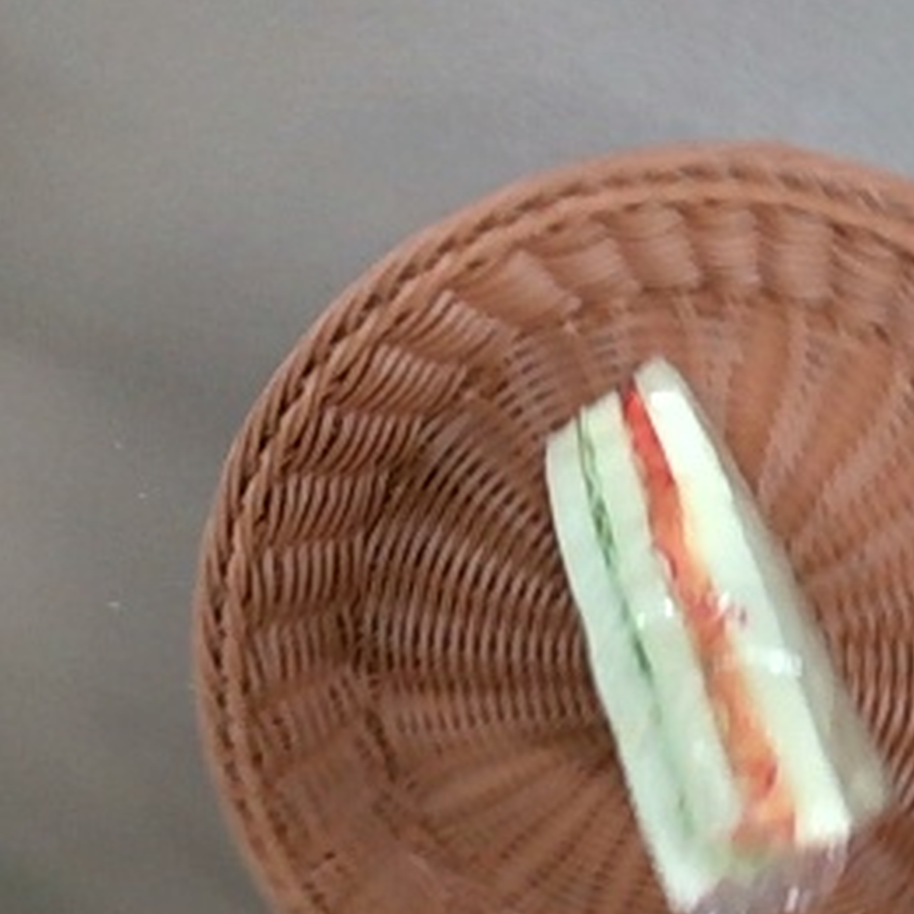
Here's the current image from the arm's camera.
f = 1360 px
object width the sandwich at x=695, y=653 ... 5.6 cm.
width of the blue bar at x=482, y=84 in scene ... No blue bar in this image.
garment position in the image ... Not in the image.
